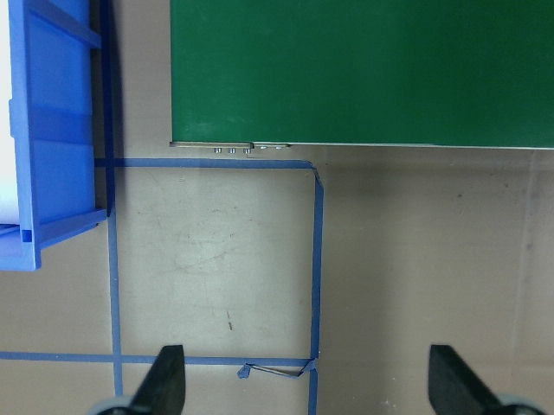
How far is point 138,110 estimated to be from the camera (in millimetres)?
449

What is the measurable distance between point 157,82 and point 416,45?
0.896ft

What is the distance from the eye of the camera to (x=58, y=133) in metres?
0.379

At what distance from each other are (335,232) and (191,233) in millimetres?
167

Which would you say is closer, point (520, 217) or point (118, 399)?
point (520, 217)

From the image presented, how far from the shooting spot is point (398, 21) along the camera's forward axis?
0.369m

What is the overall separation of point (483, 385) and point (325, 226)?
0.349m

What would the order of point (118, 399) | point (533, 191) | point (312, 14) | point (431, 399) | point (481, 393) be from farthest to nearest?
point (118, 399)
point (533, 191)
point (312, 14)
point (431, 399)
point (481, 393)

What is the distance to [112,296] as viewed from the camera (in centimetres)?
47.9

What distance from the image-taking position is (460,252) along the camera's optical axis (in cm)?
46.5

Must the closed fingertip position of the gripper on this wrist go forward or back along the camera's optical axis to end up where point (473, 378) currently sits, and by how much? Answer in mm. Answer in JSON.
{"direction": "back", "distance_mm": 40}

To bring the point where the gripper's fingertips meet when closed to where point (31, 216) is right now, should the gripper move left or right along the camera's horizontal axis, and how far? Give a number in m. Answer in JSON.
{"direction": "left", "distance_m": 0.215}

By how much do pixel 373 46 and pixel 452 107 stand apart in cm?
9.4

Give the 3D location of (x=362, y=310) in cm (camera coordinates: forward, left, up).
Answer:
(47.6, -9.8, -12.1)

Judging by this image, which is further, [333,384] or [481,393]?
[333,384]

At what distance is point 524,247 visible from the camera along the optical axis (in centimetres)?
46.4

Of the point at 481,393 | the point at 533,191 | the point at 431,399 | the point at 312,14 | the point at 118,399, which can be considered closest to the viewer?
the point at 481,393

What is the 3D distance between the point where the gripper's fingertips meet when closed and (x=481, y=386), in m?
0.065

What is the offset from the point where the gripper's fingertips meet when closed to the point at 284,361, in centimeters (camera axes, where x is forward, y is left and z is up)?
(32.5, 0.6, -12.7)

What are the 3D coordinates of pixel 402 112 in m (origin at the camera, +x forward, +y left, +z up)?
(0.379, -0.116, 0.091)

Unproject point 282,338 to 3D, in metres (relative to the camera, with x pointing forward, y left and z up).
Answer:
(0.482, -0.004, -0.155)

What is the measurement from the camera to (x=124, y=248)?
1.544ft

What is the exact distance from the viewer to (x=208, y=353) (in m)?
0.486

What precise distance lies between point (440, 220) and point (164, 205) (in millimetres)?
318

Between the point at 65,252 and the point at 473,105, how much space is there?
1.538 ft

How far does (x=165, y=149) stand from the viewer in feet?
1.491

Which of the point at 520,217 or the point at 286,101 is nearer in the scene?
the point at 286,101
